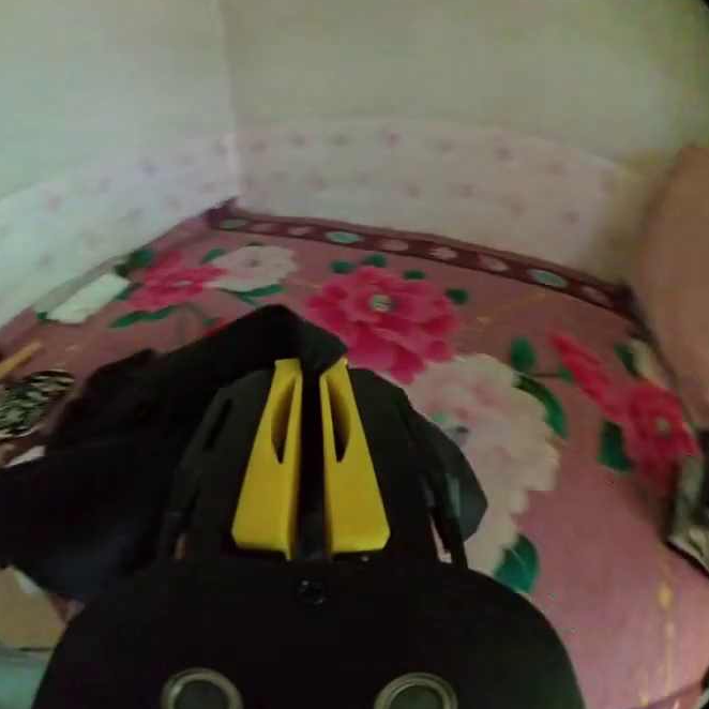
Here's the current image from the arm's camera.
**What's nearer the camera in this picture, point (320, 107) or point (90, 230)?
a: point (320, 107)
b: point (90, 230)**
b

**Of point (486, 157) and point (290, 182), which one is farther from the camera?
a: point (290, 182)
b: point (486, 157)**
a

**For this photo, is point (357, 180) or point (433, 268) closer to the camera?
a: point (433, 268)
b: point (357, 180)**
a

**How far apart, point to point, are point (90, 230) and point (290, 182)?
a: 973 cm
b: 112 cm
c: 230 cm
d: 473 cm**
b

